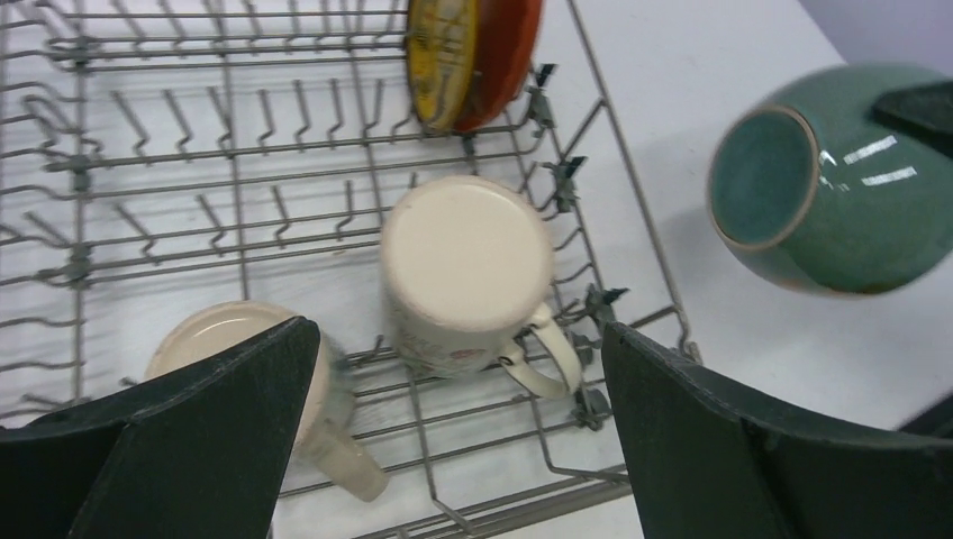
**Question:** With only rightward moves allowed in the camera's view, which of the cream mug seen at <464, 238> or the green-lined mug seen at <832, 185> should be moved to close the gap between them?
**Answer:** The cream mug

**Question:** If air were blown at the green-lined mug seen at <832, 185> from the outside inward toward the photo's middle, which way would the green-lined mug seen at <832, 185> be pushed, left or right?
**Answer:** Left

